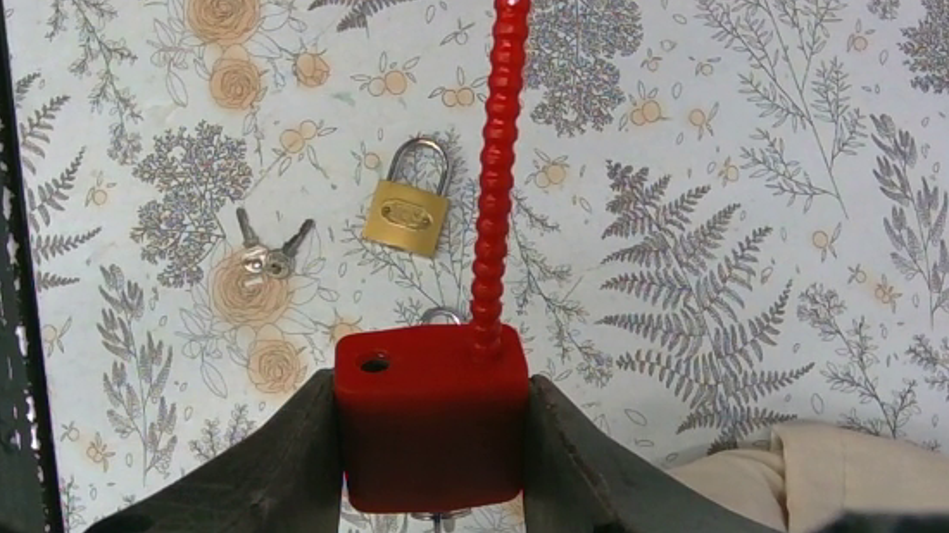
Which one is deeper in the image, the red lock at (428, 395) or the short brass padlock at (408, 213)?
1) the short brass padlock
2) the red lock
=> 1) the short brass padlock
